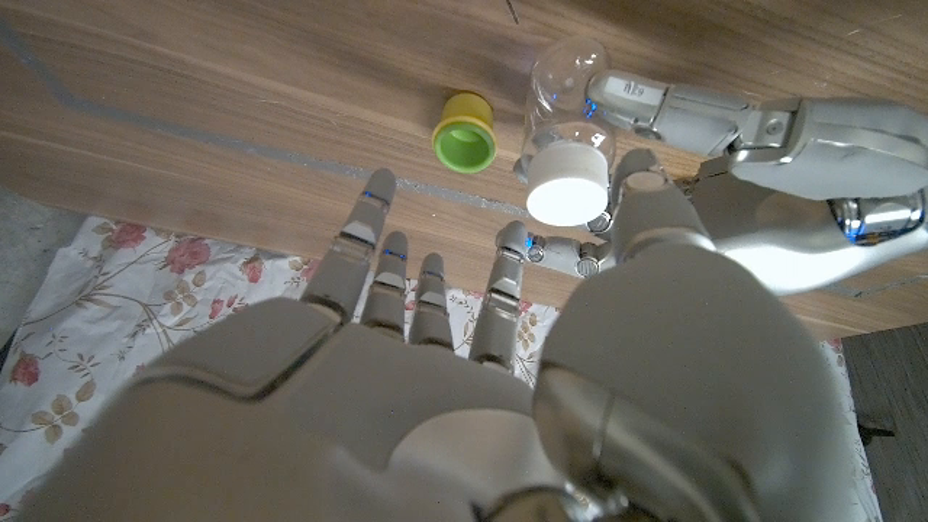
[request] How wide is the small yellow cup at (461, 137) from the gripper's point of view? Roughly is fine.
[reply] 0.05 meters
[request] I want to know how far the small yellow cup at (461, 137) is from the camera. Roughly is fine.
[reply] 0.27 meters
